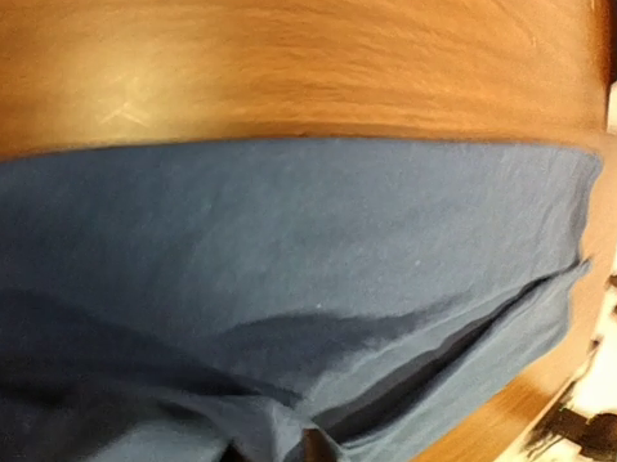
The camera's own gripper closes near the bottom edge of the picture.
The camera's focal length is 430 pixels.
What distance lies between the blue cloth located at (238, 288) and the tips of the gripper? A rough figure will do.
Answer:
7 centimetres away.
